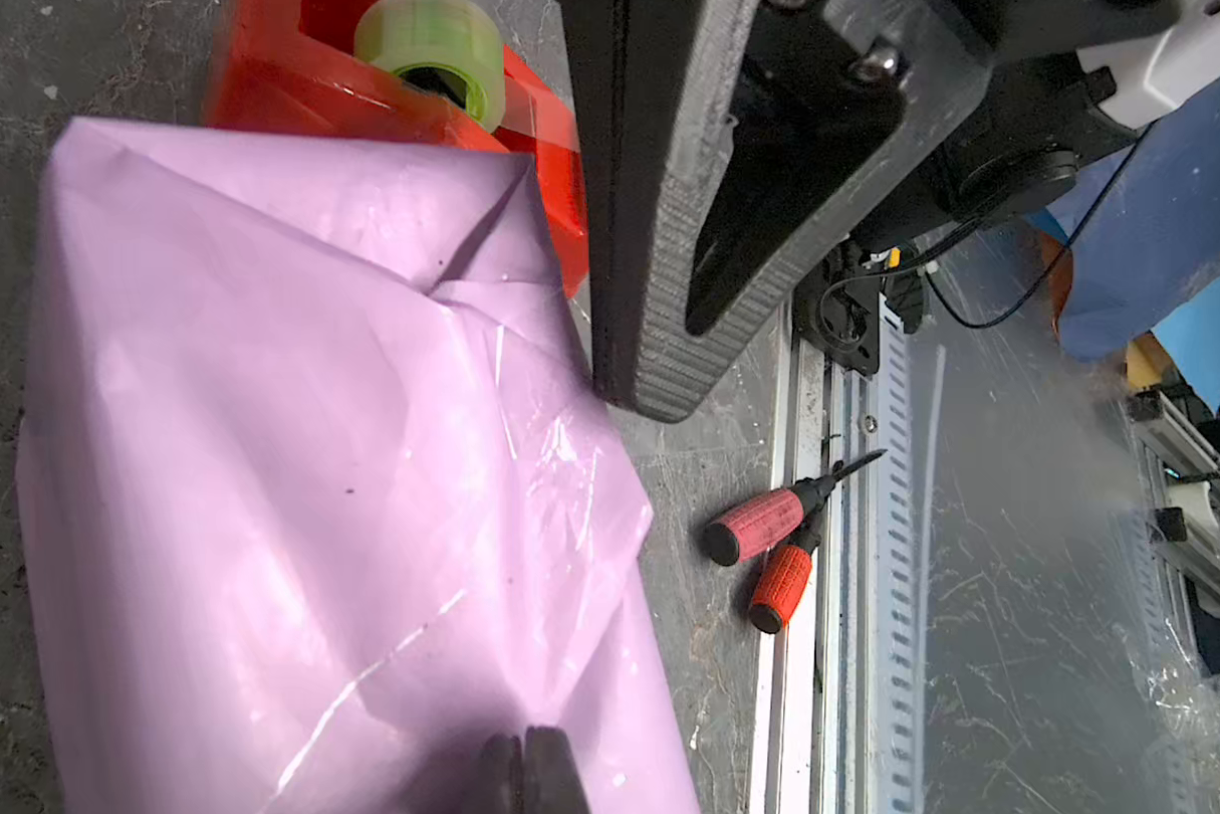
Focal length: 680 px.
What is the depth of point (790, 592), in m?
0.31
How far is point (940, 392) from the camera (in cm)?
46.9
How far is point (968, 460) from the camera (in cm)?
46.8
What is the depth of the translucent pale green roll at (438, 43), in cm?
19.1
